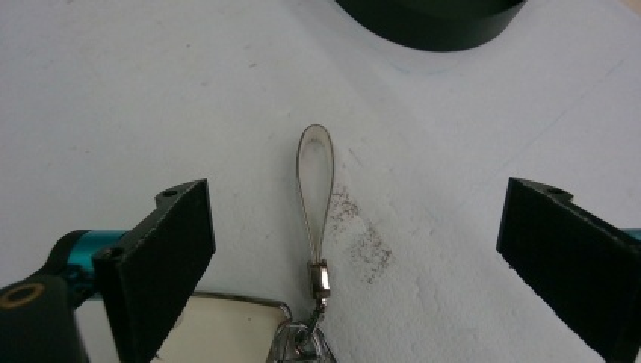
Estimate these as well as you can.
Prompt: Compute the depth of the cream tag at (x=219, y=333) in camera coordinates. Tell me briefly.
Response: The cream tag at (x=219, y=333) sits 15.6 centimetres from the camera.

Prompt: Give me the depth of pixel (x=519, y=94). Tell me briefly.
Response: From the lens, pixel (x=519, y=94) is about 22.6 centimetres away.

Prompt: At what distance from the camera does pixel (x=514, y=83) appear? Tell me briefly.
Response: In camera coordinates, pixel (x=514, y=83) has a depth of 22.9 centimetres.

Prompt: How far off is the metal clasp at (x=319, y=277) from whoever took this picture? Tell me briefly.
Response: In this image, the depth of the metal clasp at (x=319, y=277) is roughly 16.7 centimetres.

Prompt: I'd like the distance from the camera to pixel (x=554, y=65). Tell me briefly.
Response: Pixel (x=554, y=65) appears at a camera distance of 23.8 centimetres.

